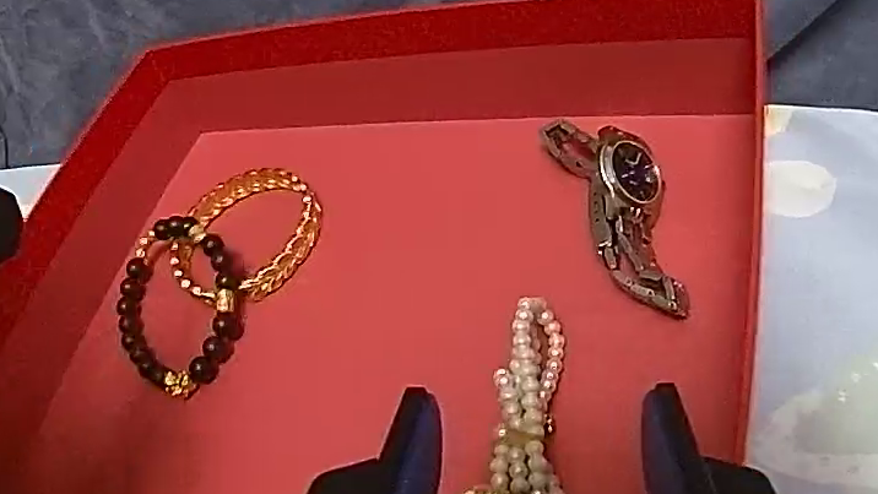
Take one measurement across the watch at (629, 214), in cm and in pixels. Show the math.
Physical span ~ 2.3 cm
Edge pixels: (591, 233), (662, 199)
Span in pixels = sqrt((662 - 591)**2 + (233 - 199)**2) = 79 px
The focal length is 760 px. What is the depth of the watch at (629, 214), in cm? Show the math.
Depth = focal length * physical span / span in pixels = 760 * 2.3 / 79 = 22.1 cm
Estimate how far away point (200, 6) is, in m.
0.79
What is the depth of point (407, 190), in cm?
25.2
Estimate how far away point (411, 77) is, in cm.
25.7
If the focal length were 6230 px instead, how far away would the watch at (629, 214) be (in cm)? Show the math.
Depth = focal length * physical span / span in pixels = 6230 * 2.3 / 79 = 181.4 cm
